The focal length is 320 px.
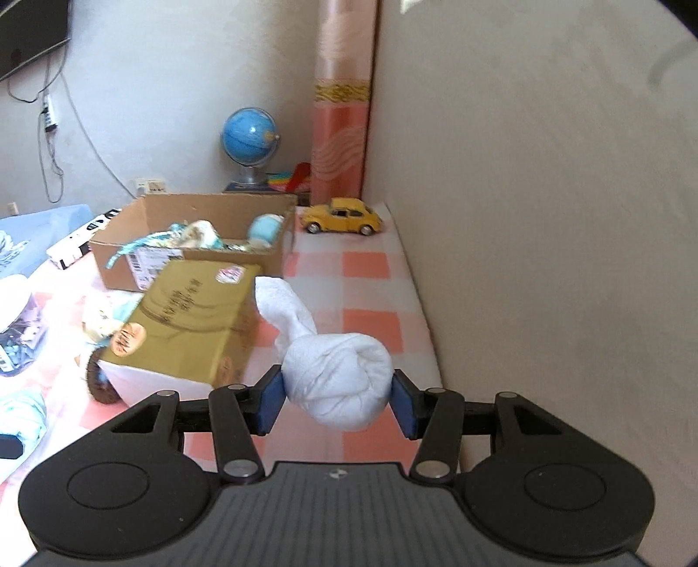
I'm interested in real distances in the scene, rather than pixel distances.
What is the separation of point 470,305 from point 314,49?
3.884ft

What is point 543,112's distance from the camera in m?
0.13

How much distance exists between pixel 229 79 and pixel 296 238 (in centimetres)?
101.2

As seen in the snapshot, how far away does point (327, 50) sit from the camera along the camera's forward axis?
63.9 cm

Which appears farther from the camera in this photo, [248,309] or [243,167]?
[243,167]

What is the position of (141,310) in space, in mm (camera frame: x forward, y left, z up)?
(223, 157, -8)

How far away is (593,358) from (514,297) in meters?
0.08

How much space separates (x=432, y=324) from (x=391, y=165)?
1.137 ft

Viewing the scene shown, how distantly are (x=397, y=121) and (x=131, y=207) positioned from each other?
1.443ft

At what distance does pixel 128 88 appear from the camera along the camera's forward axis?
3.059ft

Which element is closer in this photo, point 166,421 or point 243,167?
point 166,421

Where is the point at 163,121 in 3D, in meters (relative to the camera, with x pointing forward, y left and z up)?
(1.061, 0.734, 0.741)

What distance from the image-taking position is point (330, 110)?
0.75 m

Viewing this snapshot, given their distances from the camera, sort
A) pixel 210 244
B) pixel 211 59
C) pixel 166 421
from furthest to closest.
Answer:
pixel 211 59 → pixel 210 244 → pixel 166 421

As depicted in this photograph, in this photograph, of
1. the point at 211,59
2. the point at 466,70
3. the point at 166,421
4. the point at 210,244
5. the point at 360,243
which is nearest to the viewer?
the point at 166,421

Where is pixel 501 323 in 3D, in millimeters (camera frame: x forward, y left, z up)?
(192, -104, -16)

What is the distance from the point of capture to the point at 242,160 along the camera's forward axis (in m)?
1.06

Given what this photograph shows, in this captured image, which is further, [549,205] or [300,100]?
[300,100]

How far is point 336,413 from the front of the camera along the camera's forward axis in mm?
125

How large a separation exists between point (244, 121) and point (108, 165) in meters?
0.78

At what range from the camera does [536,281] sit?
15.5cm

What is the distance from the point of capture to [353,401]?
124 millimetres

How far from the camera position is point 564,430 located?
0.203 ft
